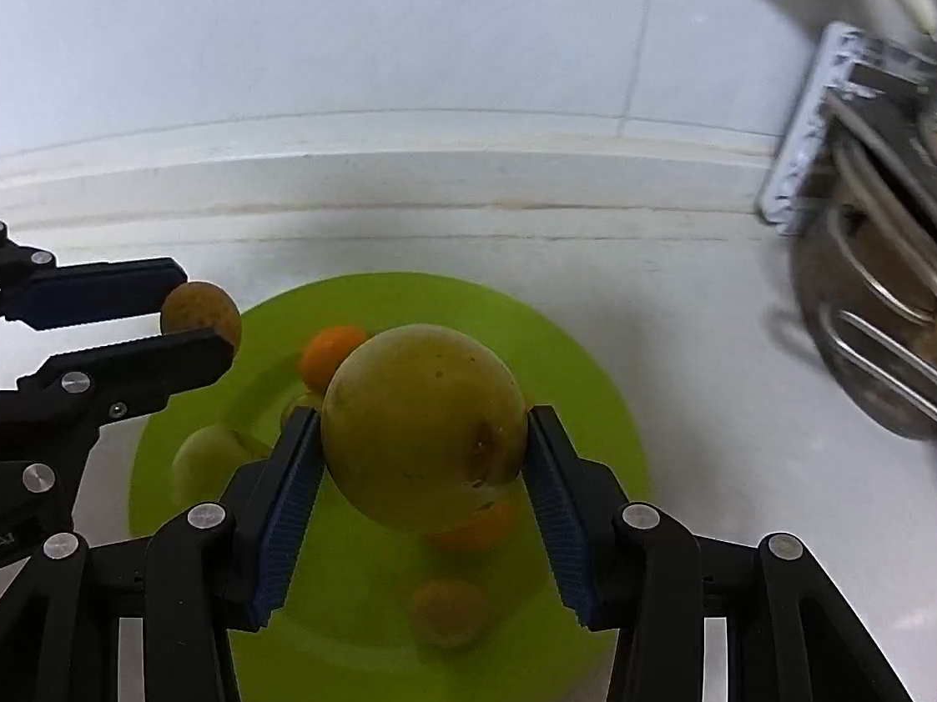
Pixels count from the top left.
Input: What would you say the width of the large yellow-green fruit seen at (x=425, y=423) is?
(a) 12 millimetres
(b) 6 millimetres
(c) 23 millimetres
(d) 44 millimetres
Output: (d)
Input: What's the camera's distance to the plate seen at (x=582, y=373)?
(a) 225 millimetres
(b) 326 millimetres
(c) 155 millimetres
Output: (a)
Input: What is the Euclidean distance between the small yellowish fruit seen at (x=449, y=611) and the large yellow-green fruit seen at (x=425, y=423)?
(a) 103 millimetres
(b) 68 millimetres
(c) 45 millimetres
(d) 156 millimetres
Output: (a)
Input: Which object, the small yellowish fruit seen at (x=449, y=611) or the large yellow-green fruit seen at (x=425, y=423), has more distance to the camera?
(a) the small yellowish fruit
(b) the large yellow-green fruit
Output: (a)
